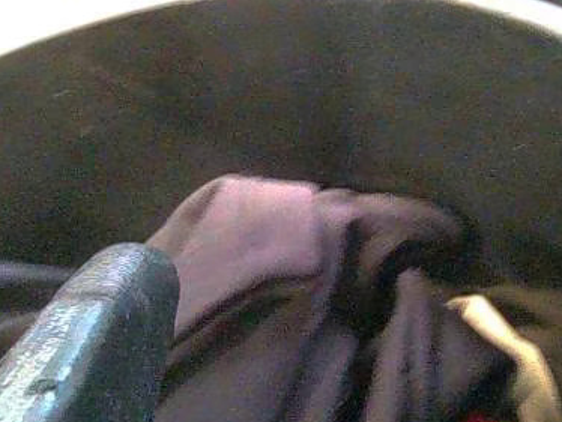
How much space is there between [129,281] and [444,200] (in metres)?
0.173

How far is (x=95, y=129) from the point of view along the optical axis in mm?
251

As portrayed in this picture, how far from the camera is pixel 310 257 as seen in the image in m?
0.199

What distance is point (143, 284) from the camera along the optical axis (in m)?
0.086

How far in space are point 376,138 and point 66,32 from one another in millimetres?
118

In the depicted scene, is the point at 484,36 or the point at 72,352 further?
the point at 484,36

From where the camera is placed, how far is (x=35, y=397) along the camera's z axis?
0.209 ft

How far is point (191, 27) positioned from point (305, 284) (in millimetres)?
101

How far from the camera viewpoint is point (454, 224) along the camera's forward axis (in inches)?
8.94

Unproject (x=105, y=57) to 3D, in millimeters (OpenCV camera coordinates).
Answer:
(-63, -56, 229)

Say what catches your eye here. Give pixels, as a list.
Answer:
- laundry bucket (474, 110)

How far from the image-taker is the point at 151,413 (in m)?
0.087

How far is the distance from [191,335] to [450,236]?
0.333 feet

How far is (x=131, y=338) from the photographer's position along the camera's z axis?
0.078 meters

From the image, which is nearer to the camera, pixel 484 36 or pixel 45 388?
pixel 45 388

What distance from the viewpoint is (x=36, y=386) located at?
2.55 inches

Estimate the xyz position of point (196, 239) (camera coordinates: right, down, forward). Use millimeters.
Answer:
(-28, 10, 207)

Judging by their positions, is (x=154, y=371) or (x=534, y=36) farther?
(x=534, y=36)
